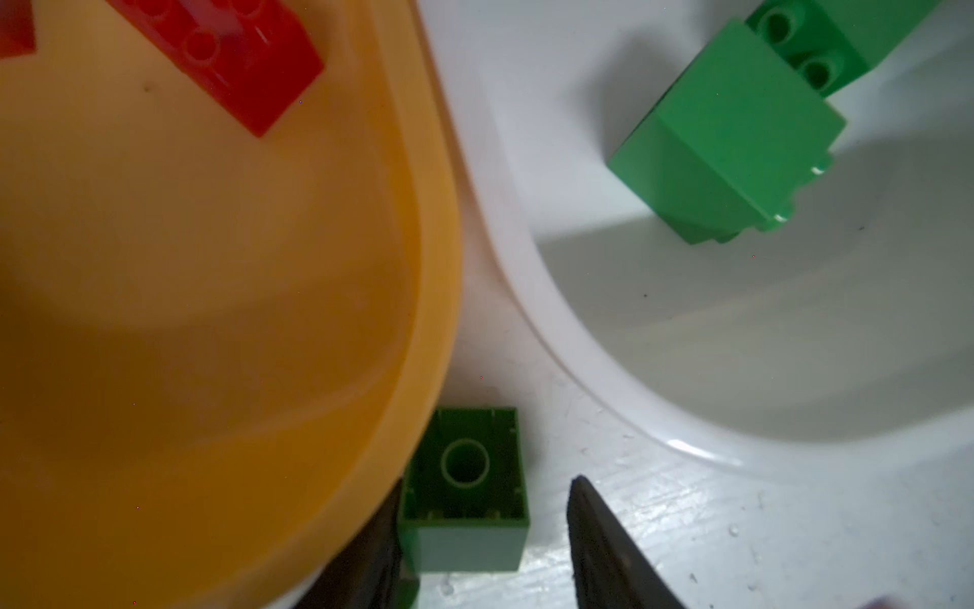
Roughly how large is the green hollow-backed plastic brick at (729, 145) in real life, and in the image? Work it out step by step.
Physical span ≈ 3.9 cm
Opposite edges: (669, 91), (791, 201)
Apparent span = √((791 − 669)² + (201 − 91)²) = 164 px
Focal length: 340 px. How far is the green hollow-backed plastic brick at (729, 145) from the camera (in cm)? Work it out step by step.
Distance from the camera = focal length × physical span / apparent span = 340 × 3.9 / 164 = 8.1 cm
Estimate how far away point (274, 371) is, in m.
0.11
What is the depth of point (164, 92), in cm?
11.0
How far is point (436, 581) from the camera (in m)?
0.11
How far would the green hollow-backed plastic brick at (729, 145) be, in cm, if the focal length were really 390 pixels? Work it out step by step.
Distance from the camera = focal length × physical span / apparent span = 390 × 3.9 / 164 = 9.3 cm
